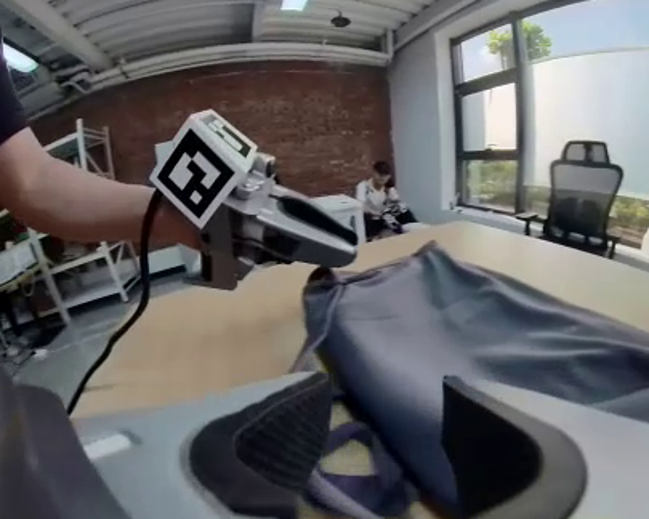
The spot at pixel [415, 311] is it farther from camera than the spot at pixel [321, 133]?
1. No 2. Yes
1
The spot at pixel [508, 173] is it farther from camera than the spot at pixel [467, 210]?
1. Yes 2. No
2
The spot at pixel [427, 346] is it farther from camera than the spot at pixel [494, 181]?
1. No 2. Yes
1
How much distance separates the camera from the spot at pixel [369, 225]?
1. 139 centimetres 2. 270 centimetres
2
